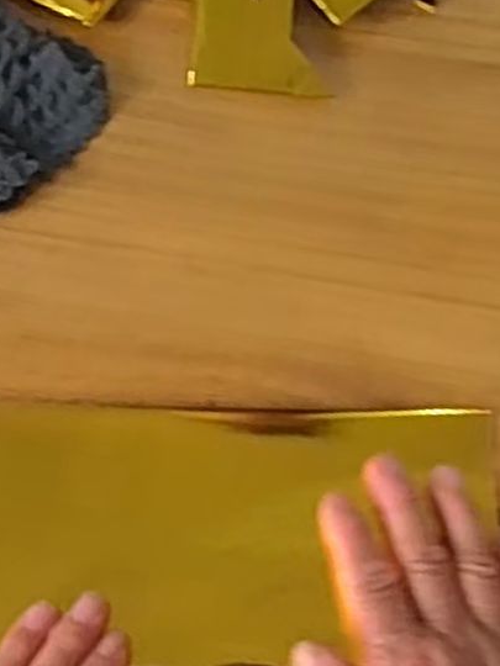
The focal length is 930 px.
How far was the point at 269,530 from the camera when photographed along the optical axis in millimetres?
419

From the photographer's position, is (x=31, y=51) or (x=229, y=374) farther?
(x=31, y=51)

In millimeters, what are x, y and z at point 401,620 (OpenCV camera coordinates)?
(58, 111, 360)

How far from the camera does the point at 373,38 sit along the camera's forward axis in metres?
0.491

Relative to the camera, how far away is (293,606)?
414 mm

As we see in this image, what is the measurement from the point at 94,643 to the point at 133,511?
0.061m

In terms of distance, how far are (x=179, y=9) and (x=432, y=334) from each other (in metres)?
0.222

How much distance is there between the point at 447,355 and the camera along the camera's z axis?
16.79 inches

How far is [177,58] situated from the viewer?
48.7 centimetres

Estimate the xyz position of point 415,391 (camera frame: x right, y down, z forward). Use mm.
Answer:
(75, 26, 423)

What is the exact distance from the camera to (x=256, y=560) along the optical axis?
1.370ft

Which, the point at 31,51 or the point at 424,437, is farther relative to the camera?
the point at 31,51

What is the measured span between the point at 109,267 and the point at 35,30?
13.7 cm

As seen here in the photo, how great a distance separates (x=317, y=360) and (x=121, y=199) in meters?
0.125

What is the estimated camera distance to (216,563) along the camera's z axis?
0.418 meters

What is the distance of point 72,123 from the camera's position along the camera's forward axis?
46.9 cm

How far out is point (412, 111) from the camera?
0.475 meters

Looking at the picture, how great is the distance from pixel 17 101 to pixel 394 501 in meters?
0.267

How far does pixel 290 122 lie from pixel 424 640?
0.844 feet

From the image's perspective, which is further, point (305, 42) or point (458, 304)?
point (305, 42)

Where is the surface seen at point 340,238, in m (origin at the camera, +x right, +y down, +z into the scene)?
(0.044, -0.046, 0.449)
